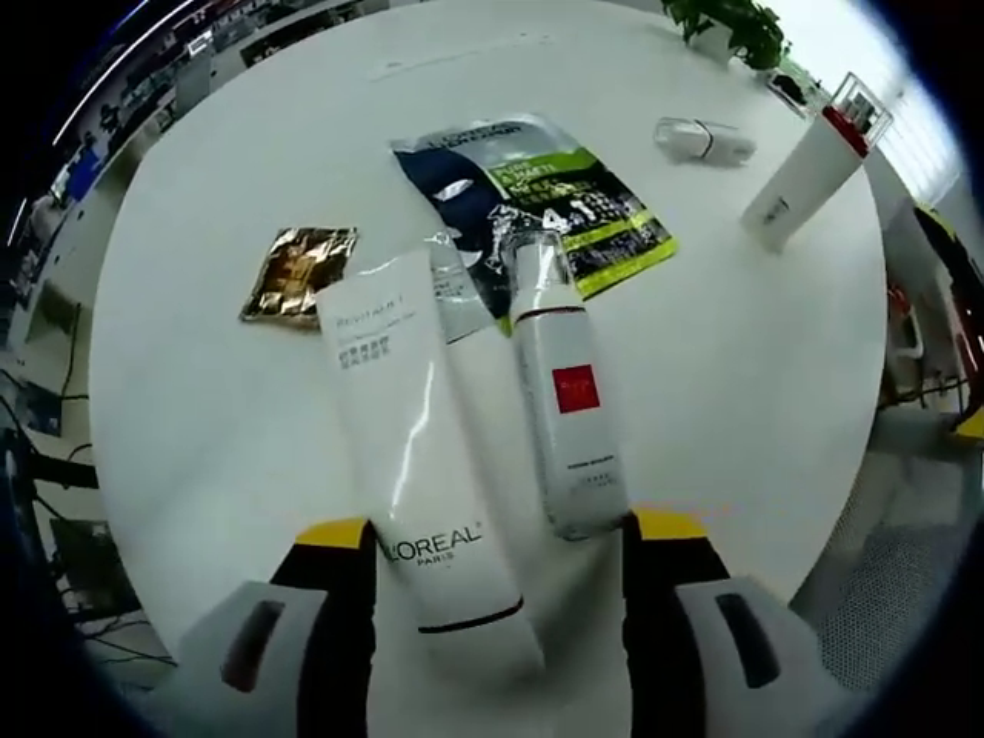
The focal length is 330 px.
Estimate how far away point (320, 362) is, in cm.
14.0
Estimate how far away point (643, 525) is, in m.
0.080
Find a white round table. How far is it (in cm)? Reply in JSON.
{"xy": [231, 446], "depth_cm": 12.5}
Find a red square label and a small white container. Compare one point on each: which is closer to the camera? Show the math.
Red square label: pixel (565, 408), depth ≈ 10.8 cm
Small white container: pixel (704, 139), depth ≈ 17.5 cm
Comparison: 10.8 < 17.5
Closer to the camera: red square label
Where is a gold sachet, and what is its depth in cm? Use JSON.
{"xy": [300, 269], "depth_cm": 15.1}
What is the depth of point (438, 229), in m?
0.159
